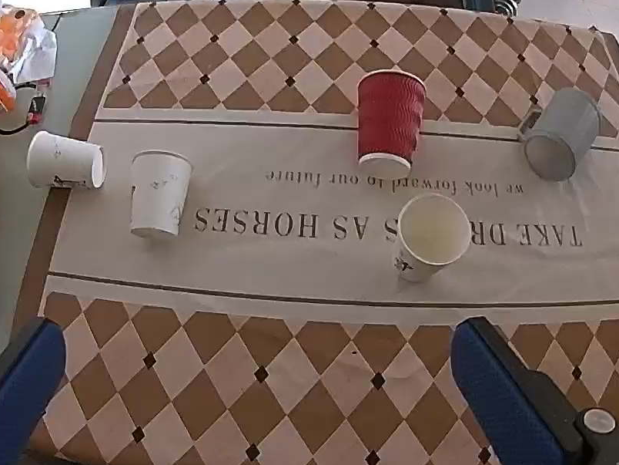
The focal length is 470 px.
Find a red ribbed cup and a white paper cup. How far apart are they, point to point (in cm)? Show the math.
Red ribbed cup: at (391, 130), depth: about 51.8 cm
White paper cup: at (160, 193), depth: about 51.3 cm
Gap in the image plane: about 26.8 cm
Depth gap = 51.8 - 51.3 = 0.5 cm
Straight-line distance = sqrt(gap in the image plane^2 + depth gap^2) = sqrt(26.8^2 + 0.5^2) = 26.8 cm
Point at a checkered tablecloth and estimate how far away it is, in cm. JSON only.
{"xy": [252, 392], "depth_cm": 45.4}
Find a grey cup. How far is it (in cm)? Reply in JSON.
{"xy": [560, 143], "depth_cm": 48.3}
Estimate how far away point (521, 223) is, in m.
0.52
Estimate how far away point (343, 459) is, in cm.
41.0
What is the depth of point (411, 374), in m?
0.45
